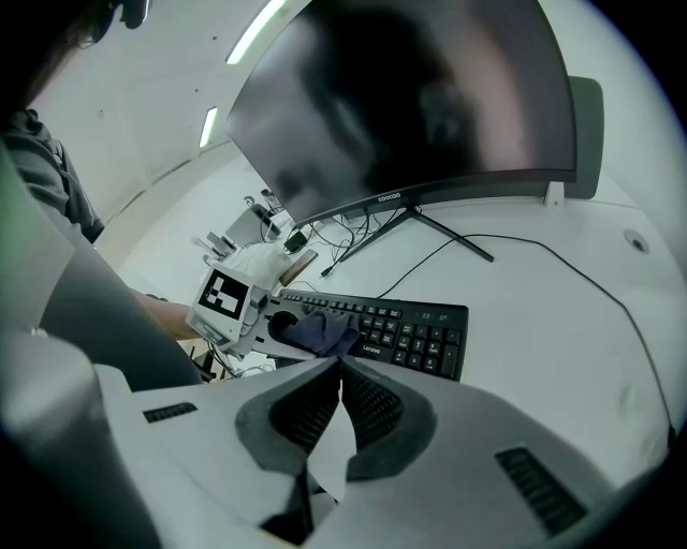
Relative to the camera, the spot at (424, 322) sits at a depth of 199 mm.
The z-distance from the camera to the spot at (265, 309) is 228 mm.
How much farther the spot at (294, 231) is than the spot at (301, 337) from the camera: 478 mm.
Measured from the camera, the spot at (381, 255) is 355 mm away.
The distance from the camera to the spot at (330, 325) is 228 mm.
Measured from the camera, the spot at (209, 372) is 996 mm away.
